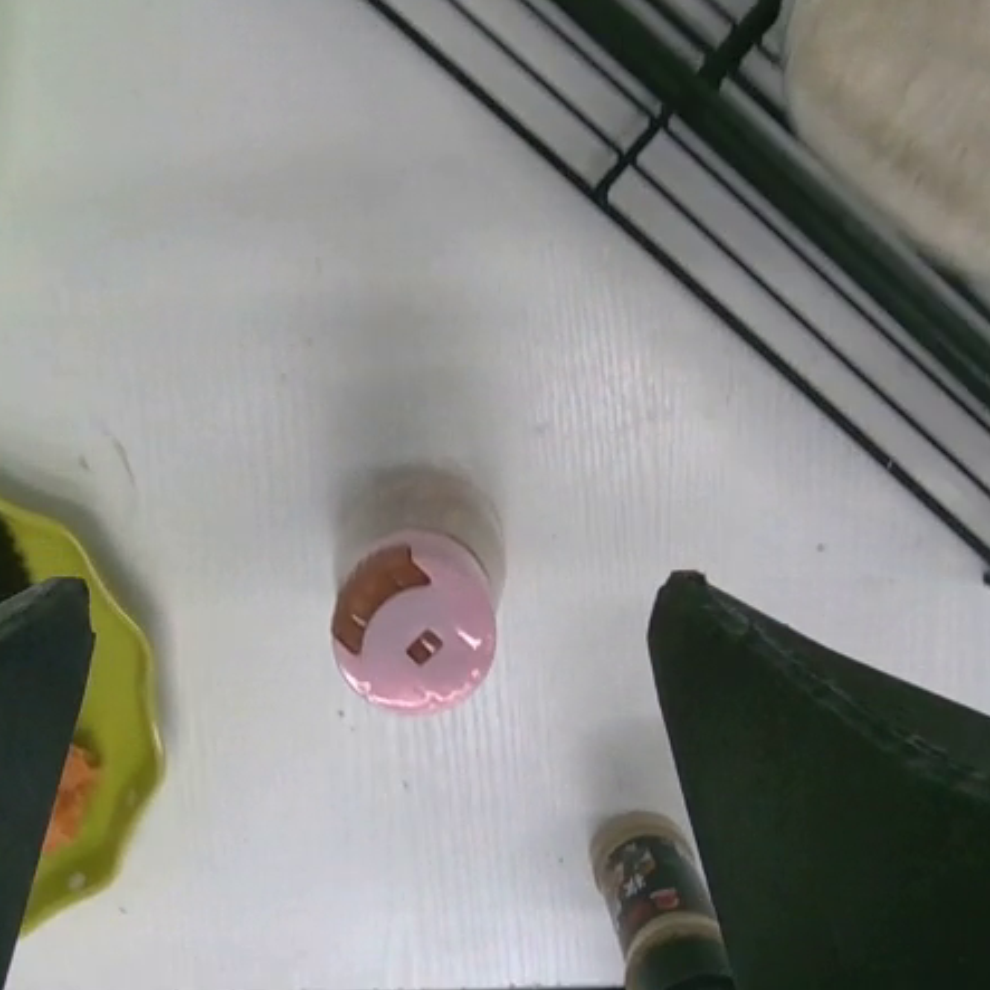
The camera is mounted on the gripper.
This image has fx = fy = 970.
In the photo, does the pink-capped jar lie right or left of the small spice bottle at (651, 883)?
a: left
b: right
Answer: a
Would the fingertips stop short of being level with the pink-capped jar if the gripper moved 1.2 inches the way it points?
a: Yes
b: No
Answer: a
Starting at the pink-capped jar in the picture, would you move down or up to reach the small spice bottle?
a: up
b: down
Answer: b
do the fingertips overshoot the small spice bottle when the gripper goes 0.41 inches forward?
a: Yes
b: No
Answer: b
